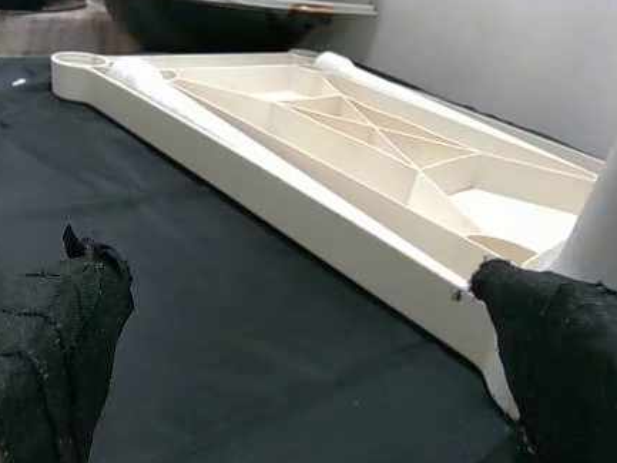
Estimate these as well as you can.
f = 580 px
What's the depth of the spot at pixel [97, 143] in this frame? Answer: 17.5 inches.
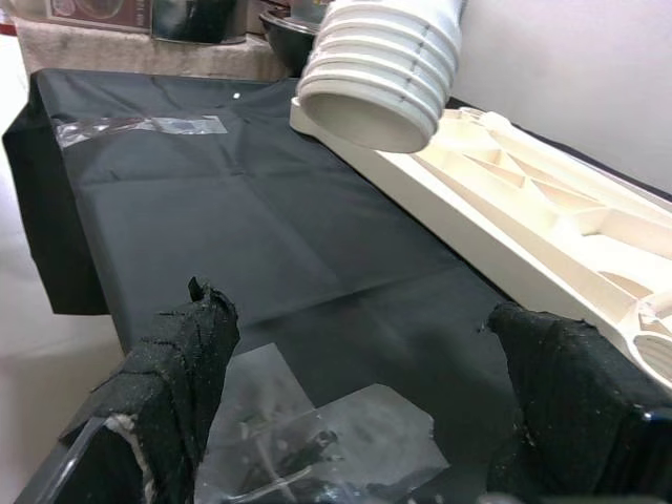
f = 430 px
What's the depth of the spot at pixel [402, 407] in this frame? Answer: 9.1 inches.
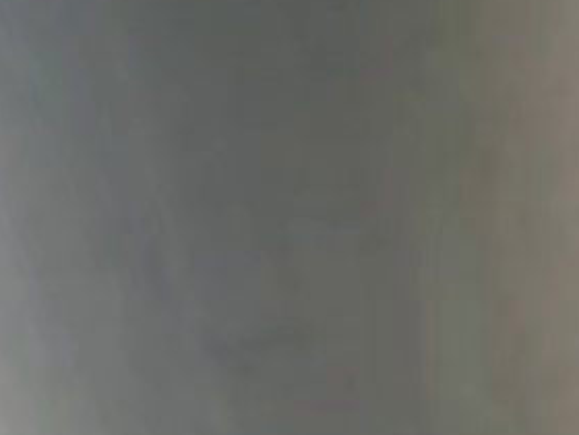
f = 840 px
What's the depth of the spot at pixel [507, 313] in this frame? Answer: 2.0 inches.
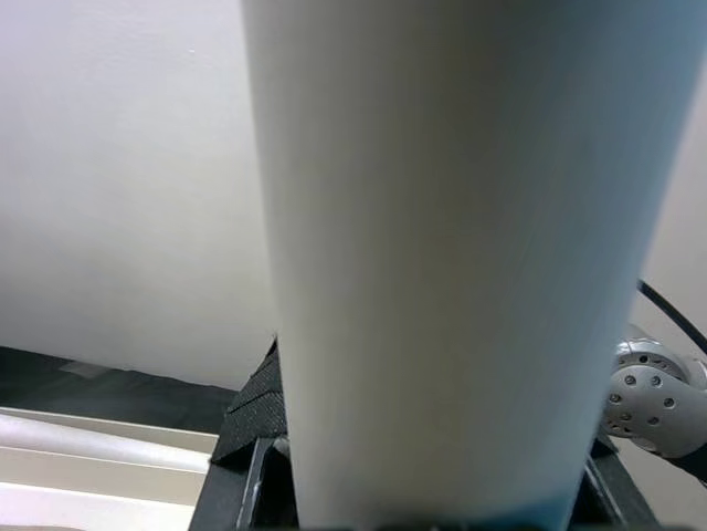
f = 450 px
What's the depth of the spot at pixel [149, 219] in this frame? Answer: 20.6 inches.
